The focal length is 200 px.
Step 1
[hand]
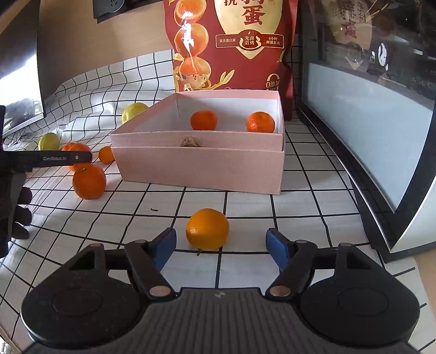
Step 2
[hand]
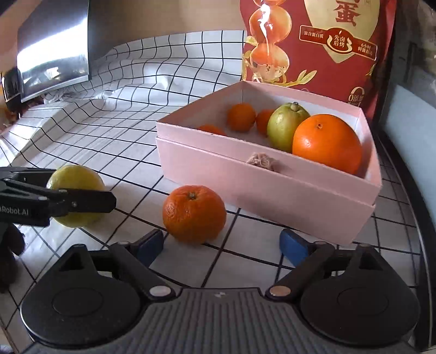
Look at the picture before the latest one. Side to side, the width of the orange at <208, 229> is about 3.3 centimeters.
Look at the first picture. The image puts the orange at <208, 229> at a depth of 14.5 centimeters.
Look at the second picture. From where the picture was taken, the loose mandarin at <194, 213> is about 13.4 centimeters away.
